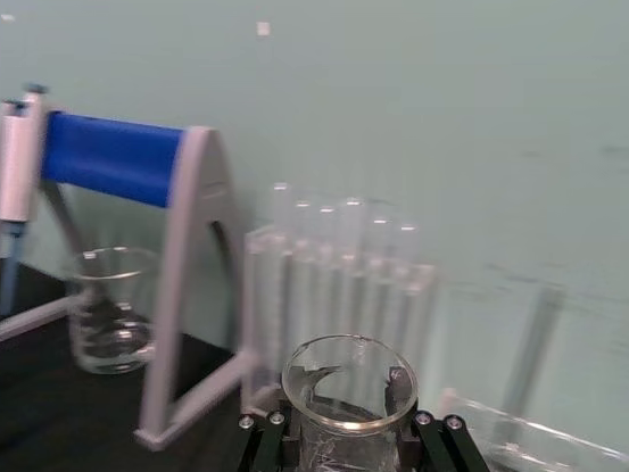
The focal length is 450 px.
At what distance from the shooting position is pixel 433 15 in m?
0.339

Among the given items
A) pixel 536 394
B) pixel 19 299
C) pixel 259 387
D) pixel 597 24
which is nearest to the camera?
pixel 597 24

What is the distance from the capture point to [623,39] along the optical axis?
283 millimetres

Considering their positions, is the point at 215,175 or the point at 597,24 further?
the point at 215,175

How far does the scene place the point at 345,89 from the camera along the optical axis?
39.0cm

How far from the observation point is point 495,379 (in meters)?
0.383

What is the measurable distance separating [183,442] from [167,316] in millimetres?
120

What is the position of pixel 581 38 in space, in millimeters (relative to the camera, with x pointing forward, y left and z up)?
(294, -179, 133)

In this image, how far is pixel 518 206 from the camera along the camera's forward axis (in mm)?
341

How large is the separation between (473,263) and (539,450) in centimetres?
16.8

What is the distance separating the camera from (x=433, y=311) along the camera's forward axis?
398mm

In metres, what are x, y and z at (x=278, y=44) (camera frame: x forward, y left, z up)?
(0.414, 0.033, 0.176)

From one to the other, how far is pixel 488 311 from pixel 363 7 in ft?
0.892

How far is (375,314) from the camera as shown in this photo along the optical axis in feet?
1.393

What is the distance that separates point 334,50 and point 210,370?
1.188 ft

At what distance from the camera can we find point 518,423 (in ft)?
1.224

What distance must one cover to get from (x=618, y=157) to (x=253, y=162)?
0.316 meters

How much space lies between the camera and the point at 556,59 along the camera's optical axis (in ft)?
0.999

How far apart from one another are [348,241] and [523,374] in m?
0.186

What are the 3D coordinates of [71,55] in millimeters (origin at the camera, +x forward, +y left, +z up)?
(567, 305, 227)

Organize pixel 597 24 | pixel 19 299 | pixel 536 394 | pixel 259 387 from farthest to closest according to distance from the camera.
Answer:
pixel 19 299
pixel 259 387
pixel 536 394
pixel 597 24

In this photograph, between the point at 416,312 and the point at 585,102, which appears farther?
the point at 416,312

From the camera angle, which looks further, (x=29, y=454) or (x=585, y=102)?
(x=29, y=454)
